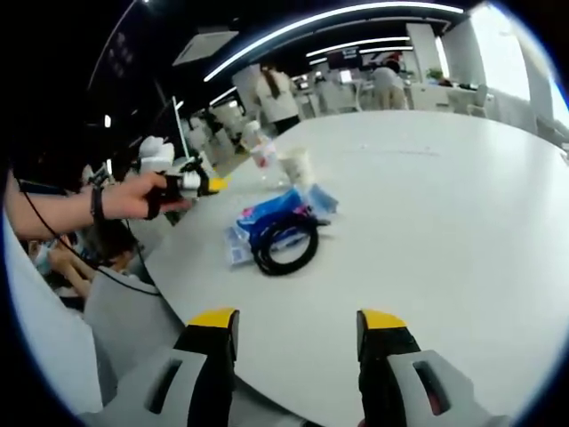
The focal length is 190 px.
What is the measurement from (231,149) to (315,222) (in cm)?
423.6

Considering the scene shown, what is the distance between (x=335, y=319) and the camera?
0.620ft

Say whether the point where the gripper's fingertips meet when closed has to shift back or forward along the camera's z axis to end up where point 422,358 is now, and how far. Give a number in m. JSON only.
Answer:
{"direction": "back", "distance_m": 0.082}

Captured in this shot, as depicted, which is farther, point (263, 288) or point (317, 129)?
point (317, 129)

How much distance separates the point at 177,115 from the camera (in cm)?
46.0

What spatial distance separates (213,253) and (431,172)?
1.626ft

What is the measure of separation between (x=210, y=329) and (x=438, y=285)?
0.233m

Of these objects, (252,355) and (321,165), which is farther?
(321,165)

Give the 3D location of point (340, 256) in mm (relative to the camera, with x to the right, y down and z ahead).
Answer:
(67, 49, 254)

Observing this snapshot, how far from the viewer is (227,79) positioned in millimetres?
3685

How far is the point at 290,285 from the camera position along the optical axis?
0.811 ft

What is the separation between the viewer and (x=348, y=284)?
21.8 cm

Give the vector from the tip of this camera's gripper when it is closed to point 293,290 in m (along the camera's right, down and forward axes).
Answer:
(-0.010, 0.036, 0.111)

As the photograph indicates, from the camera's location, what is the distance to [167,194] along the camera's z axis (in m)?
0.287

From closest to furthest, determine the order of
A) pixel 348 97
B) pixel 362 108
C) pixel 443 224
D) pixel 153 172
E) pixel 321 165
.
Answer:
pixel 443 224, pixel 153 172, pixel 321 165, pixel 362 108, pixel 348 97

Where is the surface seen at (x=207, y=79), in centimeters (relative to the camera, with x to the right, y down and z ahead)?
(-224.4, -373.2, 350.9)

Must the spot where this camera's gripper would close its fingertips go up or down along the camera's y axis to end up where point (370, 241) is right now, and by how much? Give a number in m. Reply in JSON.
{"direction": "up", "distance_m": 0.027}

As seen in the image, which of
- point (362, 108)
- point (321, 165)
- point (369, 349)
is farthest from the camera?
point (362, 108)

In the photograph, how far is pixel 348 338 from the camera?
0.167 m

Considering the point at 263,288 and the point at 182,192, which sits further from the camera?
the point at 182,192

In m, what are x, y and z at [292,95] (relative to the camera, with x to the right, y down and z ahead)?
(-0.011, -1.437, 1.800)

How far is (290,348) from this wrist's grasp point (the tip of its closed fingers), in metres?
0.103

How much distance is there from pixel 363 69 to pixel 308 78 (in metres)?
1.072

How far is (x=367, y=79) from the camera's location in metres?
2.330

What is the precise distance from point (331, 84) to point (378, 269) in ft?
12.306

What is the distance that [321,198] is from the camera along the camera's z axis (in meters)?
0.332

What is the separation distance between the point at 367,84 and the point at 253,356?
10.831ft
